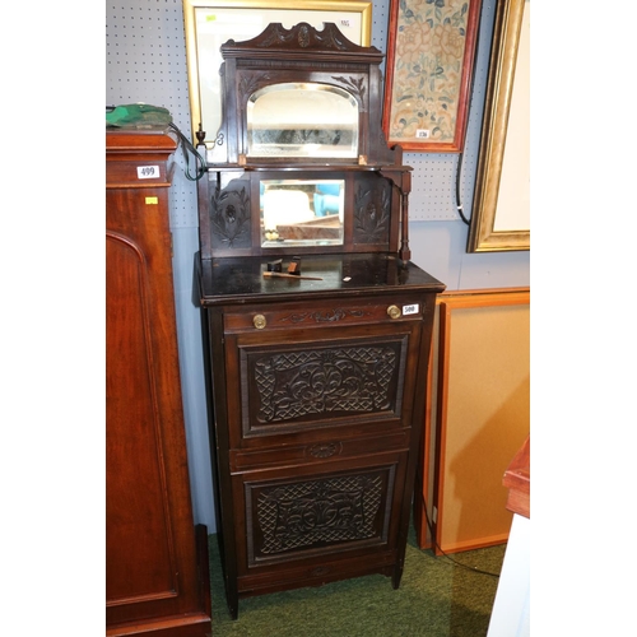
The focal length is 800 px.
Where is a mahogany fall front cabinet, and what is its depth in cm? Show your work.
Location: (315, 417)
Endpoints: (302, 585), (328, 259)
Size in pixels = sqrt((328 - 302)^2 + (585 - 259)^2) = 327 px
Physical size: about 80.2 cm
Depth = focal length * physical size / size in pixels = 800 * 80.2 / 327 = 196.2 cm
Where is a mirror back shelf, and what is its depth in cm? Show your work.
Location: (301, 150)
Endpoints: (296, 26), (306, 252)
Size in pixels = sqrt((306 - 296)^2 + (252 - 26)^2) = 226 px
Physical size: about 58.3 cm
Depth = focal length * physical size / size in pixels = 800 * 58.3 / 226 = 206.4 cm
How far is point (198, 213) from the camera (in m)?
2.085
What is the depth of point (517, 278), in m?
2.433
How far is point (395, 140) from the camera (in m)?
2.173
